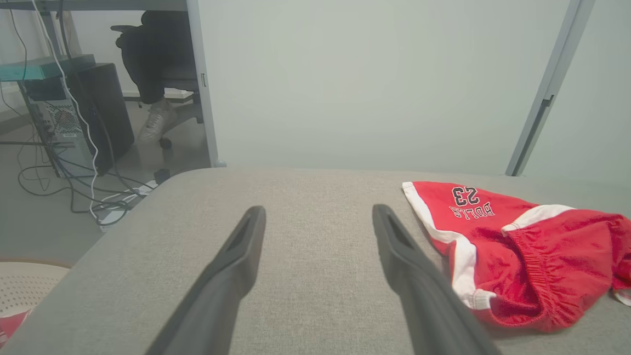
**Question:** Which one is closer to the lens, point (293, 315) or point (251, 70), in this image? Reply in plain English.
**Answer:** Point (293, 315).

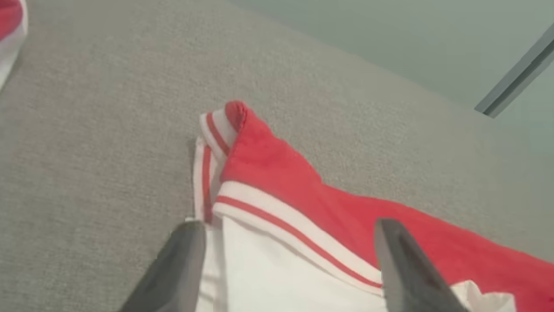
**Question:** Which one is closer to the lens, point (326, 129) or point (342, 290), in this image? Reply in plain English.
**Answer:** Point (342, 290).

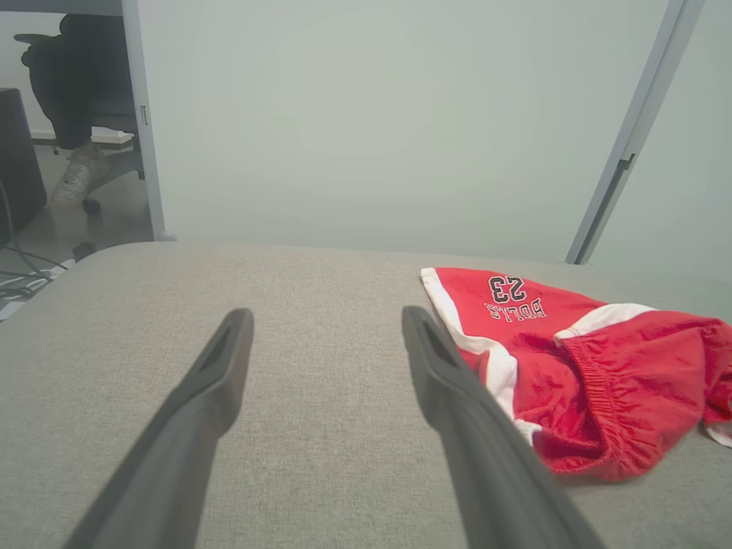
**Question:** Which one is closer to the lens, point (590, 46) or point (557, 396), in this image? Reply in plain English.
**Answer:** Point (557, 396).

